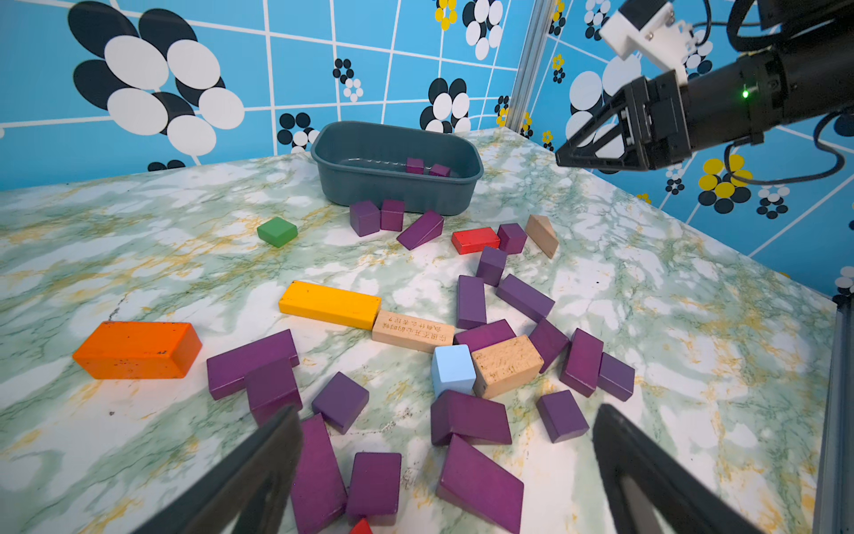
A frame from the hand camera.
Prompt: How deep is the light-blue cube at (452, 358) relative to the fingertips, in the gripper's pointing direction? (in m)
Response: 0.122 metres

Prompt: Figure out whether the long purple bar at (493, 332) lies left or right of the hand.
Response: Right

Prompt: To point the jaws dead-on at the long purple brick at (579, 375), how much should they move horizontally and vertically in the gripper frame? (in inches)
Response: Right 5.0 inches, down 5.2 inches

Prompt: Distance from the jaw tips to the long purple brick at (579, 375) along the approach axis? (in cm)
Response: 13.4 centimetres

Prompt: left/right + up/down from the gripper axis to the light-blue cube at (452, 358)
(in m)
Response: Right 0.009 metres, down 0.100 metres

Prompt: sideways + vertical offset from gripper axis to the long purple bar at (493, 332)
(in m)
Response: Right 0.052 metres, down 0.114 metres

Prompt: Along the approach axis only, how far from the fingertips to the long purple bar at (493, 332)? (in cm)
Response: 16.8 centimetres

